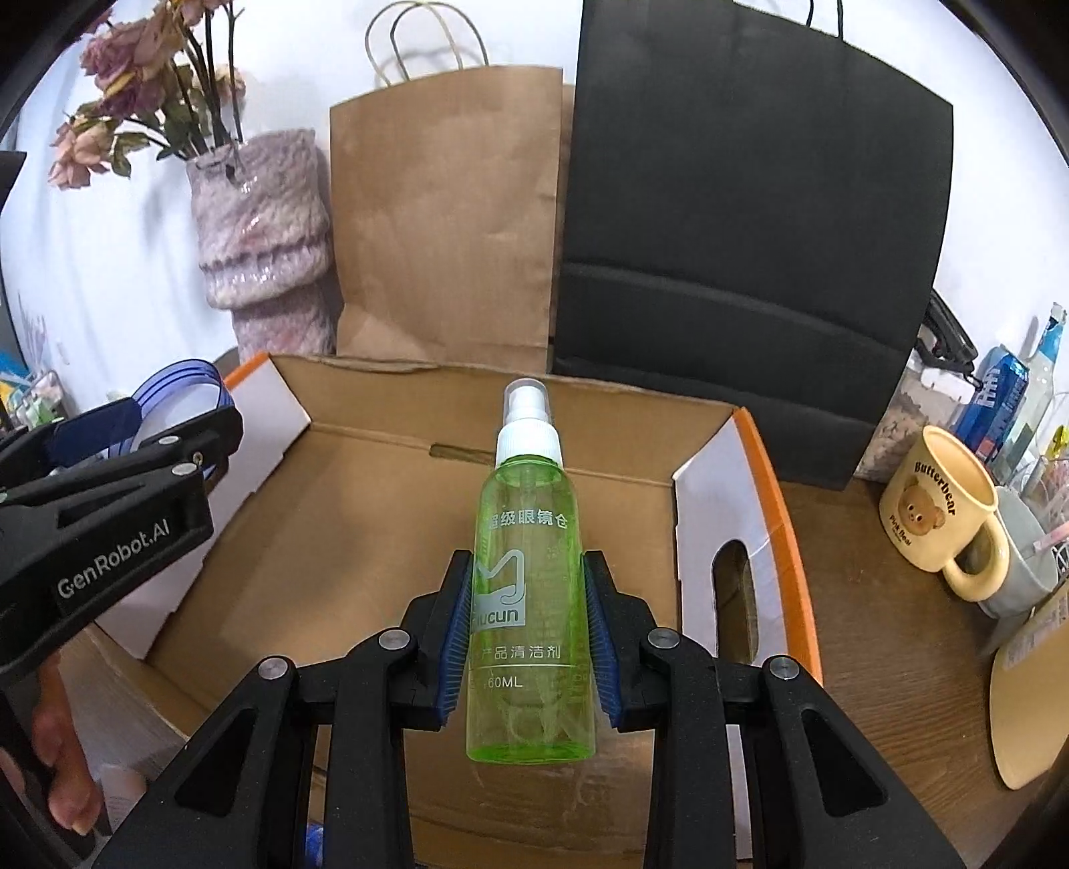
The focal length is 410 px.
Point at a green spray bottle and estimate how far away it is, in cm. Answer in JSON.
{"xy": [528, 589], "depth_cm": 9.3}
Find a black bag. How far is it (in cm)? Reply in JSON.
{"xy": [755, 228], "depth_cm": 17.9}
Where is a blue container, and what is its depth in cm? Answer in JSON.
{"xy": [178, 395], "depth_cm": 13.1}
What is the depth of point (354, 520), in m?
0.227
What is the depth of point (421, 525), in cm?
22.8
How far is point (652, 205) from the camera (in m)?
0.188
